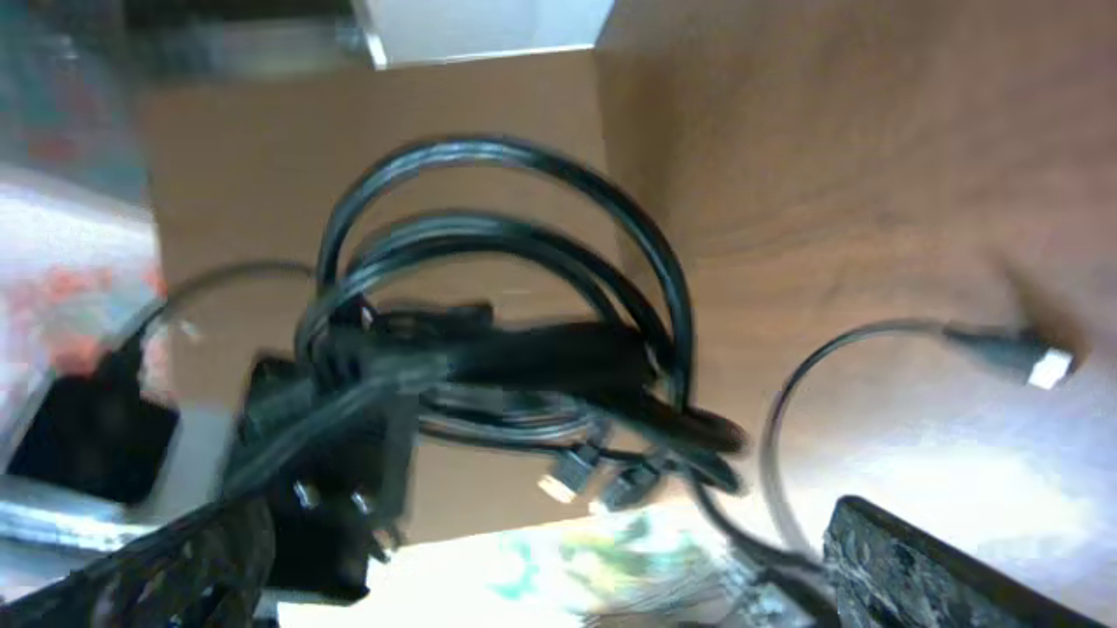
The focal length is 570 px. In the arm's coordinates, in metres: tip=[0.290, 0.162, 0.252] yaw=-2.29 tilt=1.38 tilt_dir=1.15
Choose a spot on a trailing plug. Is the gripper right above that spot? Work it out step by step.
Trailing plug: pixel (1044, 365)
Where the gripper would land: right of the image
Error right in the image ≈ -0.092 m
Error up in the image ≈ -0.112 m
Image right, in the arm's axes = (cos(yaw), sin(yaw)) = (cos(-2.29), sin(-2.29)) = (-0.659, -0.752)
Image up, in the arm's axes = (-sin(yaw), cos(yaw)) = (0.752, -0.659)
Move = error right × image right + error up × image up = -0.092 × (-0.659, -0.752) + (-0.112) × (0.752, -0.659) = (-0.024, 0.143) m
New position = tip + move = (0.290, 0.162) + (-0.024, 0.143) = (0.266, 0.305) m
Distance to move = √((-0.024)² + 0.143²) = 0.145 m
Lined up (within 0.02 m)? 0.145 ≥ 0.02, so no
